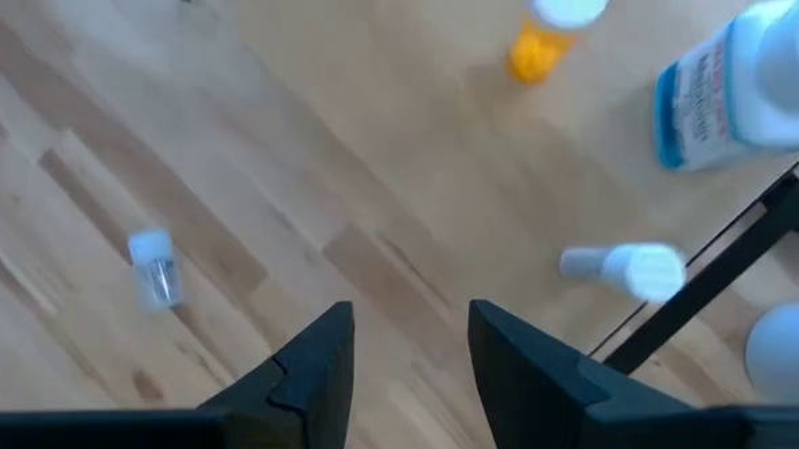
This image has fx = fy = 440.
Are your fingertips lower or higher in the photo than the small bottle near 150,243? lower
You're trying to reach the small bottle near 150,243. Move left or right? left
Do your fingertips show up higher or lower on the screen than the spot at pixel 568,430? higher
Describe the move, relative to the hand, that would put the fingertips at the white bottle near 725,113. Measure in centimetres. 11.5 right, then 4.5 up, then 6.7 forward
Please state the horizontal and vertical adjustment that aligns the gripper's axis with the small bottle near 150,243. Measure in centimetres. 20.1 left, then 7.2 down
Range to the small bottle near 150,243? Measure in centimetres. 36.3
